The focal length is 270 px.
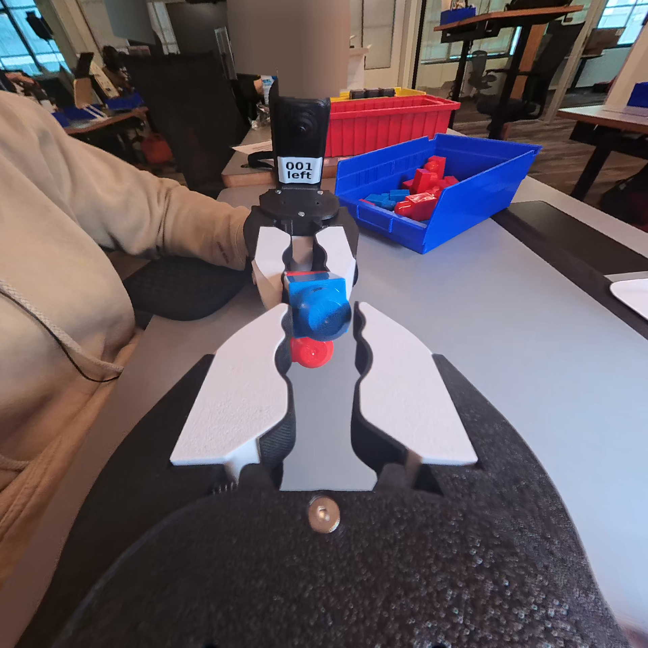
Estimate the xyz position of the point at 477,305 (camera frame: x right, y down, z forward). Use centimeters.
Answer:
(19.1, -2.3, 33.8)

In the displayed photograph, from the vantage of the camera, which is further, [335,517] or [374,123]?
[374,123]

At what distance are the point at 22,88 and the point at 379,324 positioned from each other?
421.6 cm

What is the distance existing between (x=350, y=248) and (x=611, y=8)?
6879 mm

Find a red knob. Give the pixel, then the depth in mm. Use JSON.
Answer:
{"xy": [310, 352], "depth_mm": 172}

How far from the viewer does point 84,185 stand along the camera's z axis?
12.74 inches

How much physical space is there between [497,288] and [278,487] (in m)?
0.349

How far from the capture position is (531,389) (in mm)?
250

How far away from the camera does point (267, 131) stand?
3.743ft

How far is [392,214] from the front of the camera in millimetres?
420

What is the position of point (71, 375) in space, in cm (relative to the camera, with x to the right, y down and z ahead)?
(-24.6, 5.0, 26.4)

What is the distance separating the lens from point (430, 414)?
73 millimetres

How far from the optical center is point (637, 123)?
1.285 metres

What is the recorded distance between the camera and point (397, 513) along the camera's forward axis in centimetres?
5.0

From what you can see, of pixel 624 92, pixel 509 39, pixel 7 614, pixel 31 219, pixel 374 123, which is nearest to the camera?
pixel 7 614

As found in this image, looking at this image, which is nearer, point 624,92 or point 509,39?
point 624,92

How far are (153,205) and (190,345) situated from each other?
0.734 feet

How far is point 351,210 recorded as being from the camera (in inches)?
18.80

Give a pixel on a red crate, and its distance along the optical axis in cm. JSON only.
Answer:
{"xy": [385, 126], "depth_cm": 73.6}
